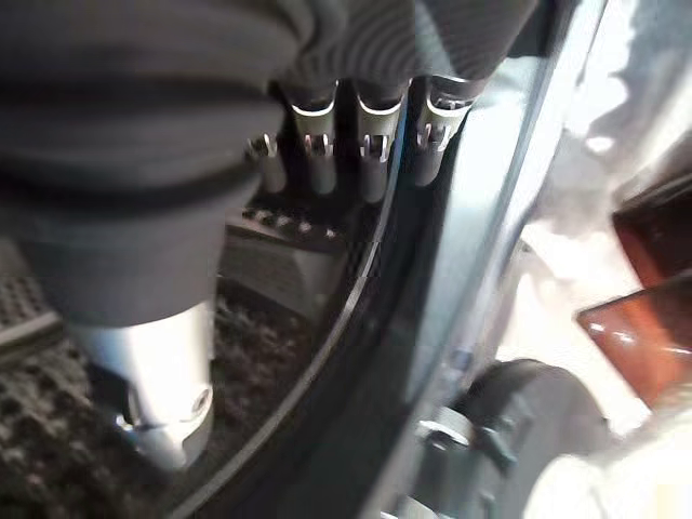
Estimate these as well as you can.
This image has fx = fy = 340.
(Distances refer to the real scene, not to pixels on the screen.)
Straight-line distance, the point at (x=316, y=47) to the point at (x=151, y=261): 51 millimetres.
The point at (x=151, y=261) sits 61 millimetres from the camera.
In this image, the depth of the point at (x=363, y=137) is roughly 121 millimetres.
